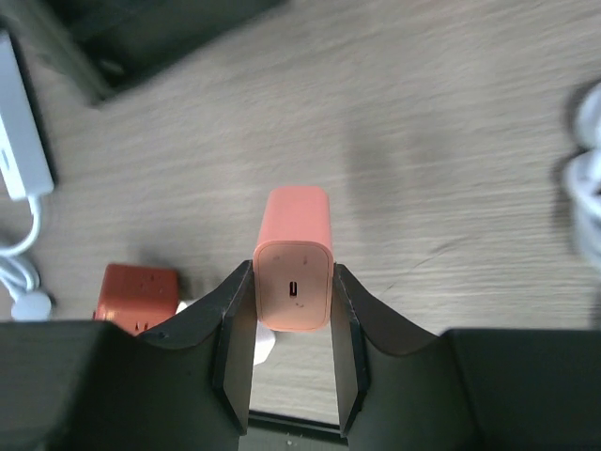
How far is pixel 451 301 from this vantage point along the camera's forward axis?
24.2 cm

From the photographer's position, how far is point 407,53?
218 mm

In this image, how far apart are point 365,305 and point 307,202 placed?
0.059 m

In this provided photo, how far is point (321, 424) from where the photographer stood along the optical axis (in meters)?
0.311

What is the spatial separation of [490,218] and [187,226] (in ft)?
0.766

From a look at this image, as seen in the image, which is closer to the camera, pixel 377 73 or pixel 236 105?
pixel 377 73

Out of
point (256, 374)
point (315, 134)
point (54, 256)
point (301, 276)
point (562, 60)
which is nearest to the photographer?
point (301, 276)

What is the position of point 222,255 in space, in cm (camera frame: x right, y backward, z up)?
(-6.7, -30.9, -2.5)

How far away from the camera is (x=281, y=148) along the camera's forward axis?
26.5 centimetres

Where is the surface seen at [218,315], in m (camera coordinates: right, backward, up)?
(-0.020, -0.088, -0.022)

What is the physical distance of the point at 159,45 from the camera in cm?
13.7

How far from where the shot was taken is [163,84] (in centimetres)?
29.2

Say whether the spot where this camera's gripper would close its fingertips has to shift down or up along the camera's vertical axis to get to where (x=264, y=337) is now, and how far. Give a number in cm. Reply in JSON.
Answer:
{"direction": "down", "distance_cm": 6.7}

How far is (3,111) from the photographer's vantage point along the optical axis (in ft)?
1.084

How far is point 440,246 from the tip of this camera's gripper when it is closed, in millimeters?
127

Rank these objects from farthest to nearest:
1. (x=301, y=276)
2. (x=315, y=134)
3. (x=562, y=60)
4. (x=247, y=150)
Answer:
(x=247, y=150), (x=315, y=134), (x=562, y=60), (x=301, y=276)

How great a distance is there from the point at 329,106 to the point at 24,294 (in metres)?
0.401

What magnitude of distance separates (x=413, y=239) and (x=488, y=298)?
59 millimetres

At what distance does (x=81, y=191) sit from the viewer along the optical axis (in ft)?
1.183

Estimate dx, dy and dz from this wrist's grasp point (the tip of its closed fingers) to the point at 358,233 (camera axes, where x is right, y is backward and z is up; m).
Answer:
(0.042, -0.107, 0.012)

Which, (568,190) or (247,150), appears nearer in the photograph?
(568,190)

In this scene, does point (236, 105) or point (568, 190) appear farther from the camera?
point (236, 105)

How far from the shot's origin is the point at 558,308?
217 mm

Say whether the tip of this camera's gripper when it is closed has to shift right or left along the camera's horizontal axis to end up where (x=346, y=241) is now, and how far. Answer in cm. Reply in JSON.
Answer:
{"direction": "right", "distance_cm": 3.4}

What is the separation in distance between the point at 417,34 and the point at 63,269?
41.2 centimetres

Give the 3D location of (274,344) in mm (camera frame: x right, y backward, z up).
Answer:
(-23, -309, -100)

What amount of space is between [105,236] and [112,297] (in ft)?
0.356
